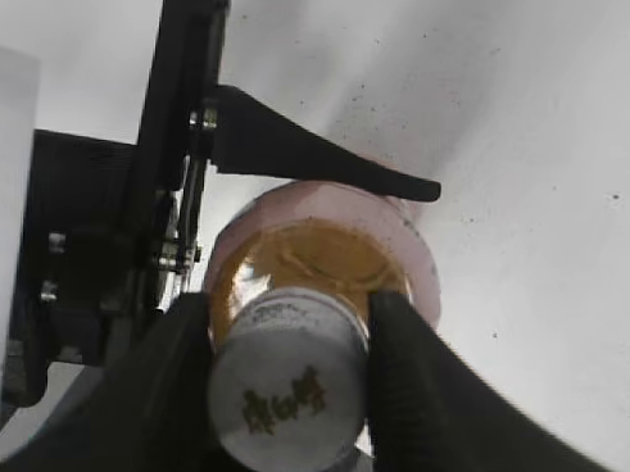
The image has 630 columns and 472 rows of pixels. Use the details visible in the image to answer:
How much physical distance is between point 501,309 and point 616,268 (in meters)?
0.057

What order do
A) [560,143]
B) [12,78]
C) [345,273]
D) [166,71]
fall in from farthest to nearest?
1. [560,143]
2. [166,71]
3. [345,273]
4. [12,78]

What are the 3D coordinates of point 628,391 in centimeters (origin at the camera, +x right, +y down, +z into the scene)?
(15.5, 7.7, 32.4)

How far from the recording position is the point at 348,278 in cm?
15.0

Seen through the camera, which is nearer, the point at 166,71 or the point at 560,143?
the point at 166,71

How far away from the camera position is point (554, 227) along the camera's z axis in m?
0.311

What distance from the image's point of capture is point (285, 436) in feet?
0.375

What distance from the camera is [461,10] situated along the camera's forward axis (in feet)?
0.964

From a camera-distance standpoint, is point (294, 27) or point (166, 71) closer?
point (166, 71)

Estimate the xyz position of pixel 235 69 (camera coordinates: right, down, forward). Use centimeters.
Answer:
(-4.0, -8.4, 31.3)

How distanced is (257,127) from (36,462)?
0.123m

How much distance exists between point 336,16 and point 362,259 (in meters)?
0.186

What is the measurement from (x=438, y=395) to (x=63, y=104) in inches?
11.84

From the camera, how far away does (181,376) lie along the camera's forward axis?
0.295 ft

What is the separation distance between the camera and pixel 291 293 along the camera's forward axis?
125 mm

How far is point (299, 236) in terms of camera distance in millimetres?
154

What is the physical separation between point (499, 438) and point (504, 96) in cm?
25.2

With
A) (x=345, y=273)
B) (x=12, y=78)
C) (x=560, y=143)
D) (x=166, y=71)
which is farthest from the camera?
(x=560, y=143)

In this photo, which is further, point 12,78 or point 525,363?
point 525,363

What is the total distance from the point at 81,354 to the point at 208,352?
0.087m

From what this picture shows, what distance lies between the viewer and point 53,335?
173 mm

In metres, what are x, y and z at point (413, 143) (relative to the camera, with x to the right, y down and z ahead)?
(0.049, -0.046, 0.310)

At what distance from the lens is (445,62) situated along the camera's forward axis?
300 mm
